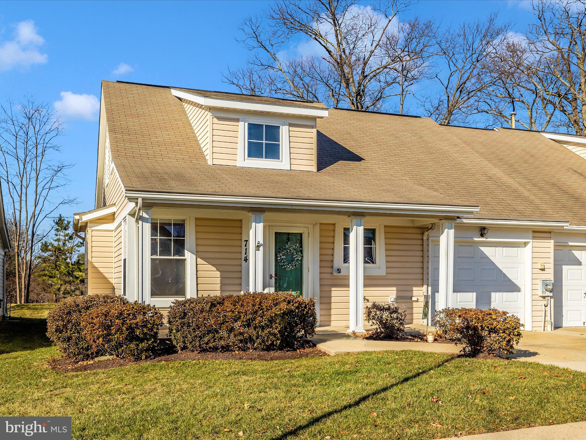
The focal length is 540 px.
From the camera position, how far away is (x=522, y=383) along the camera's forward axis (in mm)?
6793

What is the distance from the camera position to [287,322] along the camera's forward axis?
889 centimetres

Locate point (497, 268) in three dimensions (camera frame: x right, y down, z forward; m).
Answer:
(4.94, 1.16, 13.10)

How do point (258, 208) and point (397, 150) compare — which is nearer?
point (258, 208)

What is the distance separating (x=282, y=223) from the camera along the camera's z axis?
11.9m

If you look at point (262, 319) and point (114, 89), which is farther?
point (114, 89)

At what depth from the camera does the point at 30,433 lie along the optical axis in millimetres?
5141

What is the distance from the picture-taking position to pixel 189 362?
795 centimetres

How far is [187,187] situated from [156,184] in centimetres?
55

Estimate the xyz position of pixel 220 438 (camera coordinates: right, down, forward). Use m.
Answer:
(-0.67, 2.00, 4.96)

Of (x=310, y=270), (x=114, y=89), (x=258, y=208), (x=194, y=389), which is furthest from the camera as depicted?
(x=114, y=89)

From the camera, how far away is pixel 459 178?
1419cm

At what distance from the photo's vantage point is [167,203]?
9.35 m

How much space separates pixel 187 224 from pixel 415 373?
19.0ft

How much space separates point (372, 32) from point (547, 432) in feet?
80.9

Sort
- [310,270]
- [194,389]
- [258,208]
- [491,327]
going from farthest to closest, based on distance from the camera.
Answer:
[310,270]
[258,208]
[491,327]
[194,389]

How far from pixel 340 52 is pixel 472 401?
22842 mm

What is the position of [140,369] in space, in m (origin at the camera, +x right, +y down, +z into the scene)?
(-2.14, 2.10, 7.62)

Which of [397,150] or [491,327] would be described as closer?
[491,327]

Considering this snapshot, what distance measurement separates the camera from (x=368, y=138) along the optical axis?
15.5m

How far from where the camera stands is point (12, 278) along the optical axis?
31828mm

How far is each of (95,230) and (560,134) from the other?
15746mm

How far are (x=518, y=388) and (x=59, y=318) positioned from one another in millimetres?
6843
